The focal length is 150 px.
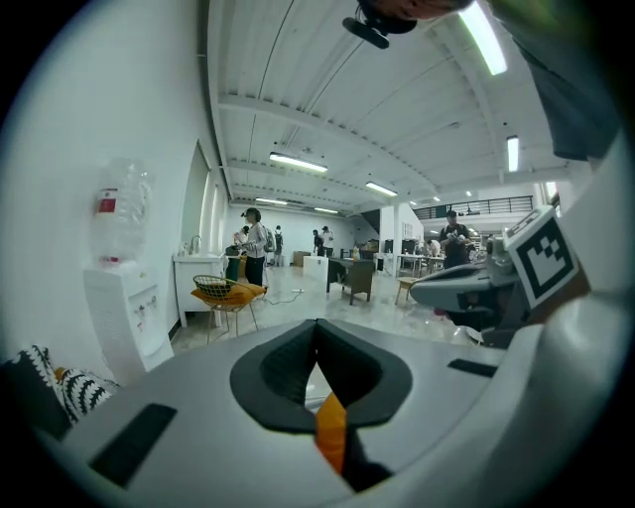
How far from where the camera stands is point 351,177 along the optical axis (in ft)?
12.68

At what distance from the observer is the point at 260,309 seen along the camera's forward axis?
79.67 inches

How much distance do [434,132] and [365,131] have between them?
46.75 inches

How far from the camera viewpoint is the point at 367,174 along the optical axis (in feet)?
11.92

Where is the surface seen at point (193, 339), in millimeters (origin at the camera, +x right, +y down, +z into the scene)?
(-1236, 893, 1077)

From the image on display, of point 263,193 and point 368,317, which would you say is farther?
point 263,193

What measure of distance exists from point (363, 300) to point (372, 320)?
787 mm

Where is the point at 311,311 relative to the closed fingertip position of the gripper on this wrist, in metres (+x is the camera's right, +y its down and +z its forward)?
(-0.143, 0.866, 2.009)

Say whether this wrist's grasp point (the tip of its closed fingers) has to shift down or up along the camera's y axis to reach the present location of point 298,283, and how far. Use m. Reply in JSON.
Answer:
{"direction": "down", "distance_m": 0.783}

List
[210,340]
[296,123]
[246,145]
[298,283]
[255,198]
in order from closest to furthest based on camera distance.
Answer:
[210,340] → [296,123] → [246,145] → [298,283] → [255,198]

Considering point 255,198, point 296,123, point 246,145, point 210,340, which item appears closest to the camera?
point 210,340

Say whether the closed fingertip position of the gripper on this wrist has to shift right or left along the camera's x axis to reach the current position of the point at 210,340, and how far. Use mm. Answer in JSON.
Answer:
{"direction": "left", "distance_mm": 1073}

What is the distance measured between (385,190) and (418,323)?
3543mm

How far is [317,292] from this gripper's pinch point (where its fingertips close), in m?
3.02

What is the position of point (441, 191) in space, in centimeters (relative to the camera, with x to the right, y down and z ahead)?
(367.2, -173.4, 368.1)

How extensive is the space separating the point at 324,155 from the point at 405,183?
2.59 meters

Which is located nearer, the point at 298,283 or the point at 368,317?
the point at 368,317

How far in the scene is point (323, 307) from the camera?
228.7cm

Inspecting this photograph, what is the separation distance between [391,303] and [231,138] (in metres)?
4.15

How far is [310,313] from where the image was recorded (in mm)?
2042

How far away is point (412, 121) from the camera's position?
1.66m

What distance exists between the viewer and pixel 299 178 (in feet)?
12.44

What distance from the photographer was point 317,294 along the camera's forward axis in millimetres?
2893

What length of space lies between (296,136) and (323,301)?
295.8 cm

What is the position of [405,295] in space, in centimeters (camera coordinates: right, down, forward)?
(177.7, 96.9, 282.4)

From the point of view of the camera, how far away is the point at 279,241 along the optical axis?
5.28 metres

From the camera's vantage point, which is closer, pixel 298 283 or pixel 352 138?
pixel 352 138
